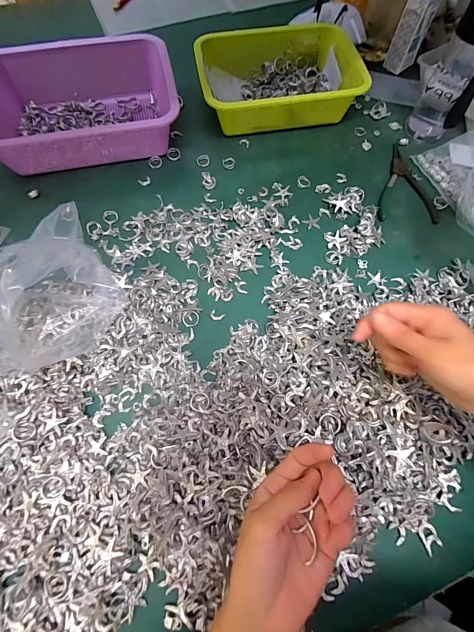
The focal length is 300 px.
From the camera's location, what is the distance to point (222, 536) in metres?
0.266

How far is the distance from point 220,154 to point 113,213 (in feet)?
0.673

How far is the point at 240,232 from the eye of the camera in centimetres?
44.5

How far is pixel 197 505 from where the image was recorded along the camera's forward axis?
11.40 inches

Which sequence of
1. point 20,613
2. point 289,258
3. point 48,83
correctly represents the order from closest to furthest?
point 20,613 → point 289,258 → point 48,83

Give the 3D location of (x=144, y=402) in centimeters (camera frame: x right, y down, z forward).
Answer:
(-10.8, 10.1, 35.2)

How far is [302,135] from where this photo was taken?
534 millimetres

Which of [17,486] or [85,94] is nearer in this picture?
[17,486]

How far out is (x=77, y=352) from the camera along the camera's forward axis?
13.78 inches

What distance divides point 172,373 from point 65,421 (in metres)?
0.125

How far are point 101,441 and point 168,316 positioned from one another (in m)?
0.159

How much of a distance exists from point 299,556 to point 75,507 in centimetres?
23.0

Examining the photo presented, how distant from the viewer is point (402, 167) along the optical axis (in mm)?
489

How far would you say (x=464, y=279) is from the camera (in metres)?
0.413

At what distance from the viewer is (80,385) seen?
0.347 metres

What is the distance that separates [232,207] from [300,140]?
0.198 meters

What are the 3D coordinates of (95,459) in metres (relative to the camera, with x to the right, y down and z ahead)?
(-0.151, 0.153, 0.322)

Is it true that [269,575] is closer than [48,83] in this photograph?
Yes

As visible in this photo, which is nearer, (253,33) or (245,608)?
(245,608)

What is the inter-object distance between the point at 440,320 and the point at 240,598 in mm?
246

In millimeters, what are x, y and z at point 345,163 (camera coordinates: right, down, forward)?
(183, -257, 507)

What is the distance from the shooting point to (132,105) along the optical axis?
0.542m

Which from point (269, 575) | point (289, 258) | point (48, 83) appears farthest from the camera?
point (48, 83)
